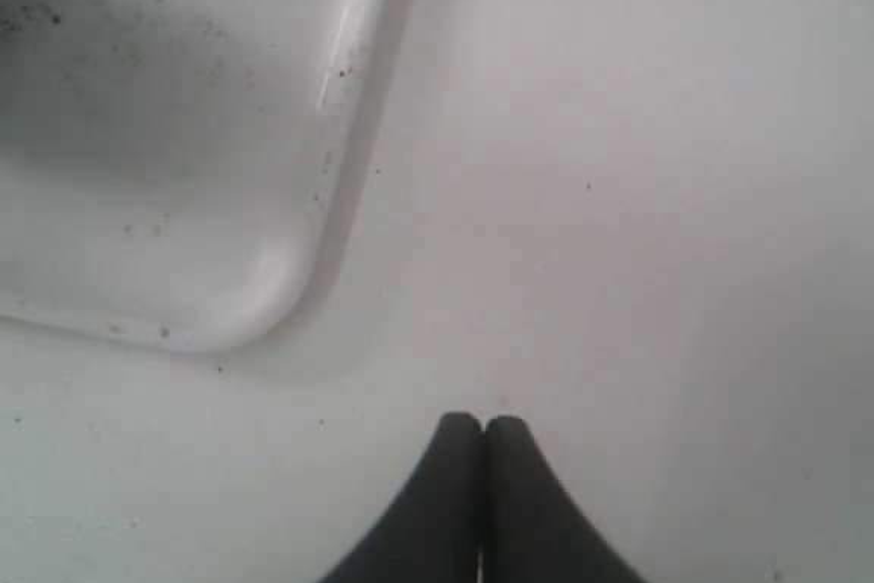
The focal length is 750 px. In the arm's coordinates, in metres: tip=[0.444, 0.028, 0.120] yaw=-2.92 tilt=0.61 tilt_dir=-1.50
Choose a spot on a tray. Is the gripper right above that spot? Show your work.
Tray: pixel (179, 81)
Where the gripper would land: (434, 471)
Gap right in the picture ≈ -0.087 m
Gap up in the picture ≈ 0.122 m
Picture right, in the arm's axes = (cos(yaw), sin(yaw)) = (cos(-2.92), sin(-2.92)) = (-0.976, -0.220)
Picture up, in the arm's axes = (-sin(yaw), cos(yaw)) = (0.220, -0.976)
Move = gap right * picture right + gap up * picture up = -0.087 * (-0.976, -0.220) + 0.122 * (0.220, -0.976) = (0.112, -0.100) m
Target = tip + move = (0.444, 0.028) + (0.112, -0.100) = (0.556, -0.072) m
Distance to move = sqrt(0.112^2 + (-0.100)^2) = 0.150 m
Lined up (within 0.02 m)? 0.150 >= 0.02, so no
